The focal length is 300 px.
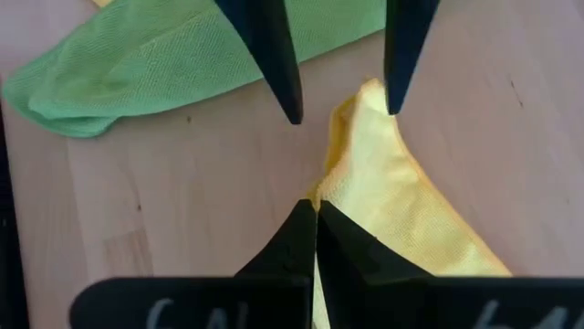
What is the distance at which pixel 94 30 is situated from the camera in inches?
9.08

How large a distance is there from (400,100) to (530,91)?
0.607 ft

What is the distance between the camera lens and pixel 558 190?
0.712 ft

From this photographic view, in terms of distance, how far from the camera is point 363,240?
0.074 meters

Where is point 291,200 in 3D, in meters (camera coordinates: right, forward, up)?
(0.002, 0.220, -0.026)

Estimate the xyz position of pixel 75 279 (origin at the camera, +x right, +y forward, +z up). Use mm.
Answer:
(-156, 215, -84)

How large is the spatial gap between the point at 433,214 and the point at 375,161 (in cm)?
5.8

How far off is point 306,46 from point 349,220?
0.583 feet

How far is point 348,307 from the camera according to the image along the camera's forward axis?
0.069 m

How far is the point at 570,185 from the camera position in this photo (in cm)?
21.7

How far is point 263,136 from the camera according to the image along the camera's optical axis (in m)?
0.228

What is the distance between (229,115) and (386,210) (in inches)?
5.36

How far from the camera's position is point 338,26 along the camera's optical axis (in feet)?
0.754

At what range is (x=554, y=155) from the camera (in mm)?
221

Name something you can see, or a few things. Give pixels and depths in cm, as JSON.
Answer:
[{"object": "bright green towel", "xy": [182, 55], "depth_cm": 21.5}]
